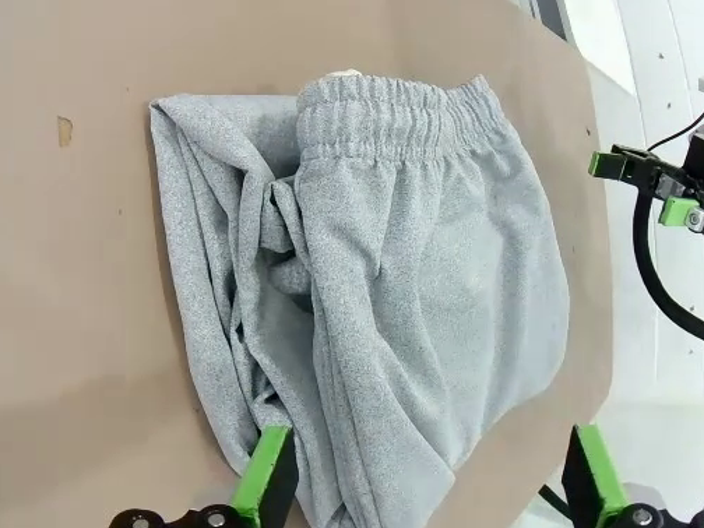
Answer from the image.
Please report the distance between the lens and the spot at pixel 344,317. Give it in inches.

8

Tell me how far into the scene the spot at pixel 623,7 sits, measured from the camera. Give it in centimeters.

142

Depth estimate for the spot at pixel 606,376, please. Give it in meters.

0.73

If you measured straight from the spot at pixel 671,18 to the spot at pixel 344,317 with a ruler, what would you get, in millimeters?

1773

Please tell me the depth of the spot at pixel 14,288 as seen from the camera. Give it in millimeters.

161

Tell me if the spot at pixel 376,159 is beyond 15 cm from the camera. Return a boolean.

true

